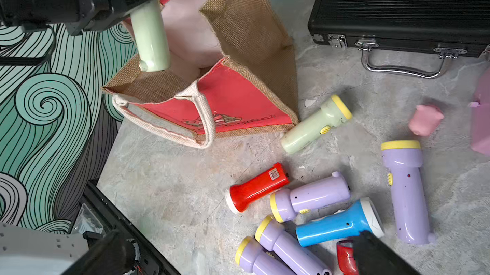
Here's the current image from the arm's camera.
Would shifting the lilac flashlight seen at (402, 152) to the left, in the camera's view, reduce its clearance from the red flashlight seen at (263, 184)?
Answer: yes
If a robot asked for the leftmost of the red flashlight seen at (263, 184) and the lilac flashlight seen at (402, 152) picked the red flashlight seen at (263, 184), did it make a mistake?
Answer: no
